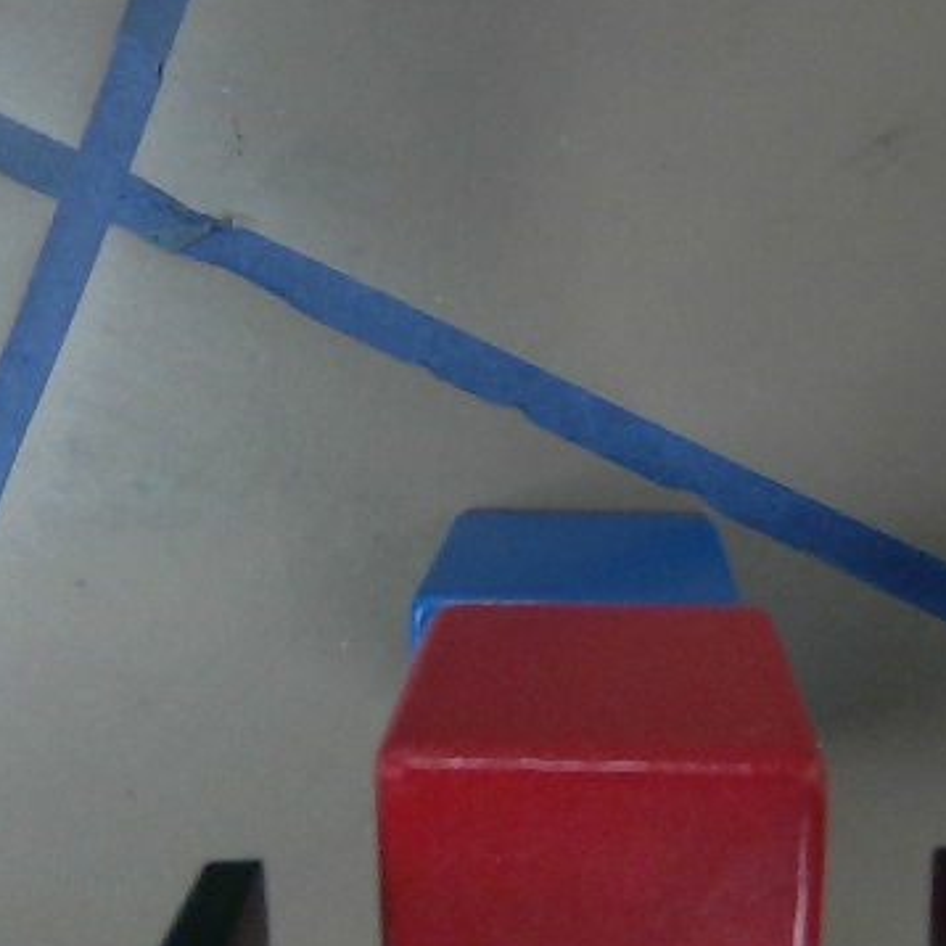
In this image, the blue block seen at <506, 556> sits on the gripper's left.
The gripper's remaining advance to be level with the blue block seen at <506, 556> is 0.043 m.
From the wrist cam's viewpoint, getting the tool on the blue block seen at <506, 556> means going up.
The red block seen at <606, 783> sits 0.037 m from the gripper's fingertips.
